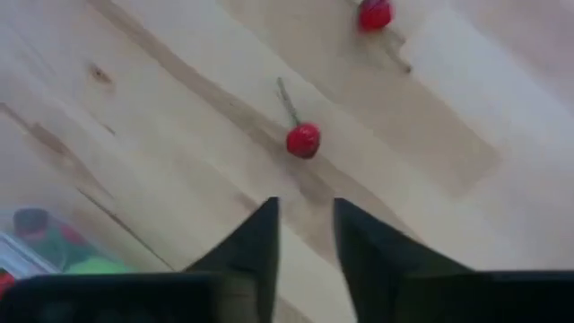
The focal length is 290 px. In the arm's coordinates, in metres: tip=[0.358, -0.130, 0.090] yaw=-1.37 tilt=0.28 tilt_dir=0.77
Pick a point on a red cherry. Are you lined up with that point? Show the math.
Red cherry: pixel (303, 137)
Spot straight below the gripper: (322, 170)
Error right in the picture ~ -0.013 m
Error up in the picture ~ 0.023 m
Picture right, in the arm's axes = (cos(yaw), sin(yaw)) = (cos(-1.37), sin(-1.37)) = (0.199, -0.980)
Picture up, in the arm's axes = (-sin(yaw), cos(yaw)) = (0.980, 0.199)
Move = error right * picture right + error up * picture up = -0.013 * (0.199, -0.980) + 0.023 * (0.980, 0.199) = (0.020, 0.017) m
Target = tip + move = (0.358, -0.130) + (0.020, 0.017) = (0.378, -0.113) m
Distance to move = sqrt(0.020**2 + 0.017**2) = 0.026 m
Lined up (within 0.02 m)? 0.026 >= 0.02, so no
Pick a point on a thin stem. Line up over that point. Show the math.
Thin stem: pixel (288, 103)
Spot straight below the gripper: (322, 170)
Error right in the picture ~ -0.025 m
Error up in the picture ~ 0.045 m
Picture right, in the arm's axes = (cos(yaw), sin(yaw)) = (cos(-1.37), sin(-1.37)) = (0.199, -0.980)
Picture up, in the arm's axes = (-sin(yaw), cos(yaw)) = (0.980, 0.199)
Move = error right * picture right + error up * picture up = -0.025 * (0.199, -0.980) + 0.045 * (0.980, 0.199) = (0.039, 0.033) m
Target = tip + move = (0.358, -0.130) + (0.039, 0.033) = (0.397, -0.097) m
Distance to move = sqrt(0.039**2 + 0.033**2) = 0.051 m
Lined up before moving (within 0.02 m)? 0.051 >= 0.02, so no
